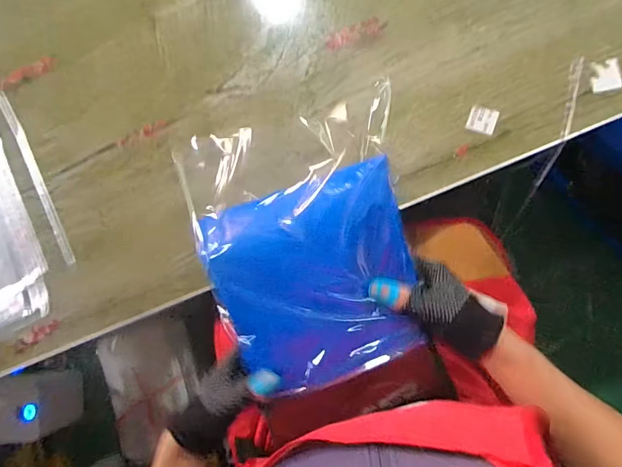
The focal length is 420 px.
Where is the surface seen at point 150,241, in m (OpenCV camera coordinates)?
(-0.199, 0.009, 0.519)

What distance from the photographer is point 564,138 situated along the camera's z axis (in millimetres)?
448

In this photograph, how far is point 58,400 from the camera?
923 millimetres

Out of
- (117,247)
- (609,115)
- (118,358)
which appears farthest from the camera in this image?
(118,358)

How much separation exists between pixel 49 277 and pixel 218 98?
12.15 inches

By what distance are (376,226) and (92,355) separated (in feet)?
2.808

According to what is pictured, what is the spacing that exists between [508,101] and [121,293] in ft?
1.664

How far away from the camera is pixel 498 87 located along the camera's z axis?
1.536 feet

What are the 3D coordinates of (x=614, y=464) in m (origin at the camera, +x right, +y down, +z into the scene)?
(0.249, 0.190, 0.341)

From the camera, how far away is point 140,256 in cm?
52.2

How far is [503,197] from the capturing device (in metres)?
0.536

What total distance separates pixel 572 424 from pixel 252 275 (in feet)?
1.007

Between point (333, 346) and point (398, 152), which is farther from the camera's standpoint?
point (398, 152)

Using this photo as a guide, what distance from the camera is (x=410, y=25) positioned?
491 mm

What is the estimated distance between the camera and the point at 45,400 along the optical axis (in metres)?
0.896

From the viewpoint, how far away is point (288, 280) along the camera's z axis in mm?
393

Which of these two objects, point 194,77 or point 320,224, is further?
point 194,77

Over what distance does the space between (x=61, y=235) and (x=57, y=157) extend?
0.100 metres

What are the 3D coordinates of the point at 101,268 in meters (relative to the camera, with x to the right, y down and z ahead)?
(-0.263, 0.044, 0.525)

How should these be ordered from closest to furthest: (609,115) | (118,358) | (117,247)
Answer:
(609,115) < (117,247) < (118,358)

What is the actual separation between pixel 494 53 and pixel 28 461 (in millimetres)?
1137

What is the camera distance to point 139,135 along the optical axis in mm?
527
